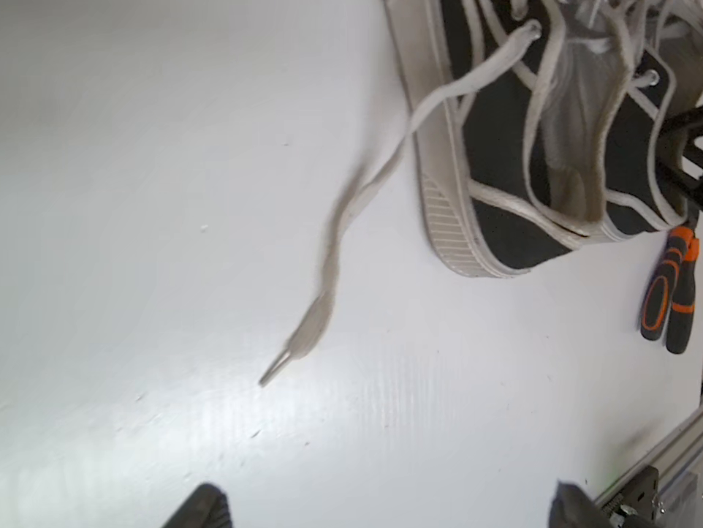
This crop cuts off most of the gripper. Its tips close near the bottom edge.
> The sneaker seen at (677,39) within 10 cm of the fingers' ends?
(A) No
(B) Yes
A
